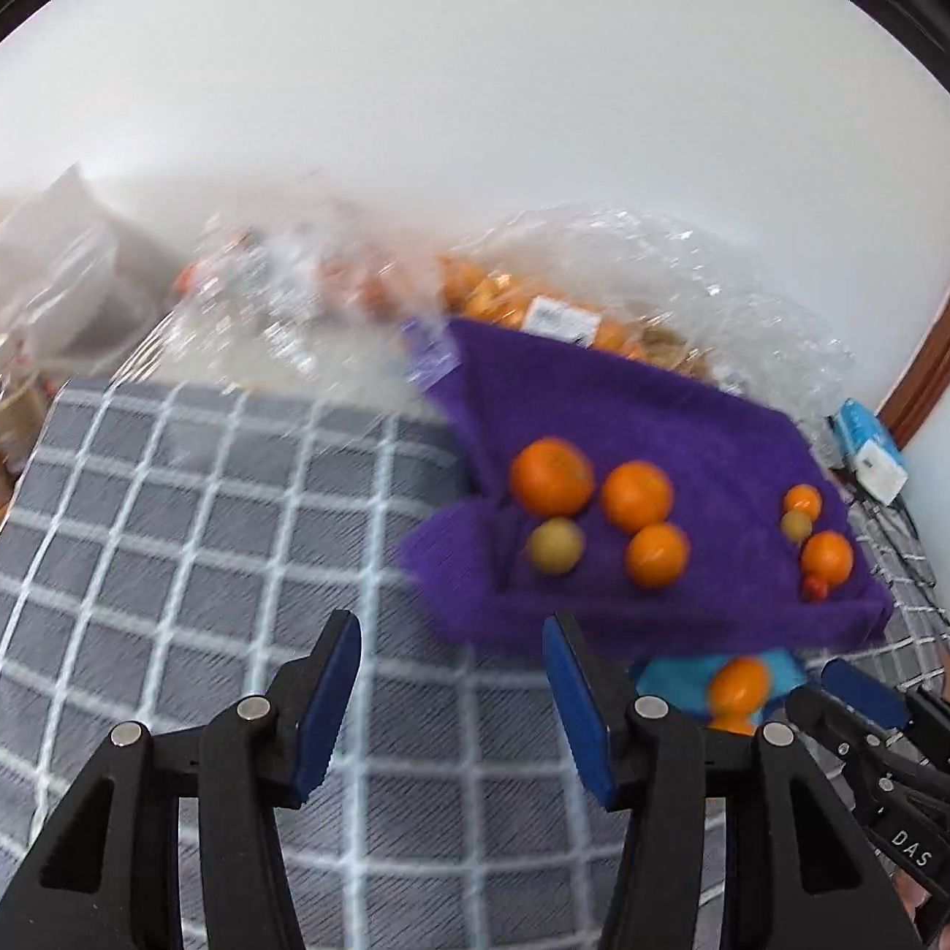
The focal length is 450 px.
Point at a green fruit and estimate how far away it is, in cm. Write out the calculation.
Location: (553, 546)
Opposite edges: (536, 527), (575, 566)
Size in the image = √((575 − 536)² + (566 − 527)²) = 55 px
Real size ≈ 2.5 cm
Depth = focal length × real size / size in the image = 450 × 2.5 / 55 = 20.5 cm
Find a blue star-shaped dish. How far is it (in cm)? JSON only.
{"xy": [666, 675], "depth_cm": 19.0}
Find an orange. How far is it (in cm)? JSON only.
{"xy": [739, 683], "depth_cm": 16.8}
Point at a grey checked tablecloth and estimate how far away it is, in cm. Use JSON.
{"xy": [166, 555], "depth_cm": 17.1}
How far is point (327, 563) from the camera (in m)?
0.189
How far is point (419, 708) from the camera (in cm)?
15.9
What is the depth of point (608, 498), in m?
0.228
